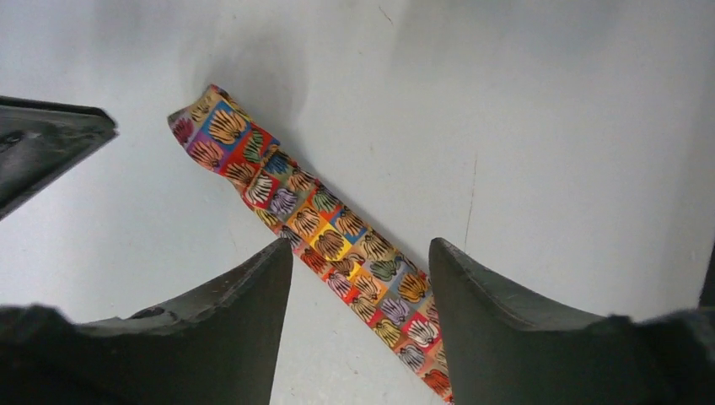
**What's the depth of the spot at pixel x=496, y=105 in this frame? Roughly is fine.**
around 22 centimetres

**How far apart are the spot at pixel x=638, y=31 and the spot at pixel x=188, y=358 in real space, point to point? Roughly is fine.**
around 26 centimetres

**Would you say the spot at pixel x=214, y=313 lies more than 4 centimetres from where the camera is?**
yes

**Tell which is farther away: the spot at pixel x=188, y=358 or the spot at pixel x=638, y=31.**
the spot at pixel x=638, y=31

**What is the direct line distance between the spot at pixel x=123, y=131 and the spot at pixel x=214, y=313? Roughly is fine.**
around 25 centimetres

**So how far away from us is the spot at pixel x=433, y=344 in this picture? Roughly is fine.**
around 23 centimetres

